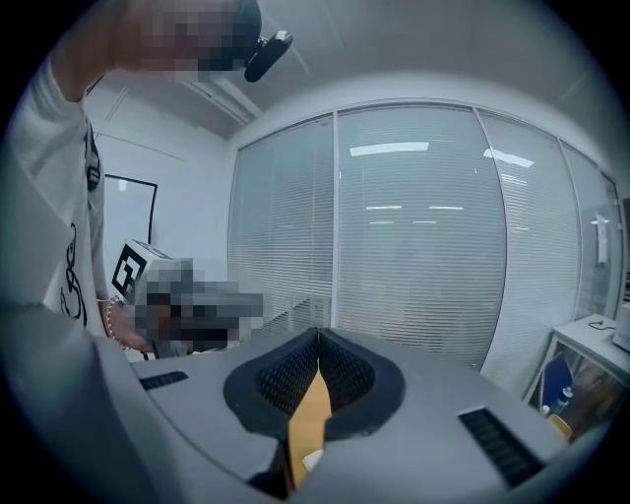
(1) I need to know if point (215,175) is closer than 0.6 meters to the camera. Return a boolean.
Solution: false
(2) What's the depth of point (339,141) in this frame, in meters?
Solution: 0.954 meters
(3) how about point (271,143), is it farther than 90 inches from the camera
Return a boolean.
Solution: false
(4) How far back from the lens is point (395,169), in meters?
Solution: 0.813 meters
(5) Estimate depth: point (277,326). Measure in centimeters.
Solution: 119.7 centimeters
